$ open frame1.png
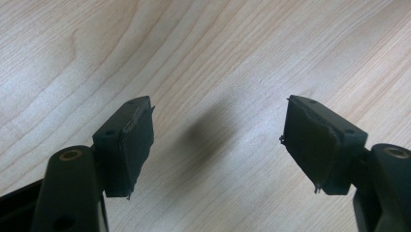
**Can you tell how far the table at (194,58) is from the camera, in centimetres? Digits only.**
14.2

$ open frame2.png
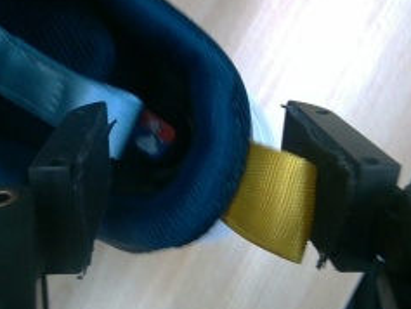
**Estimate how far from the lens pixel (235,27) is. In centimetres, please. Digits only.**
18.5

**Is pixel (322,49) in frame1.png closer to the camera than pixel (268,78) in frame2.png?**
Yes.

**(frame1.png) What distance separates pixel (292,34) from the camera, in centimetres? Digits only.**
15.2

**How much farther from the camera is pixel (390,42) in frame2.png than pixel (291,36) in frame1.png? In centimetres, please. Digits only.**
4.6

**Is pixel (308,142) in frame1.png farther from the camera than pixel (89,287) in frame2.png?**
No.

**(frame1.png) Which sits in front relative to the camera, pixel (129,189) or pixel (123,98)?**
pixel (129,189)

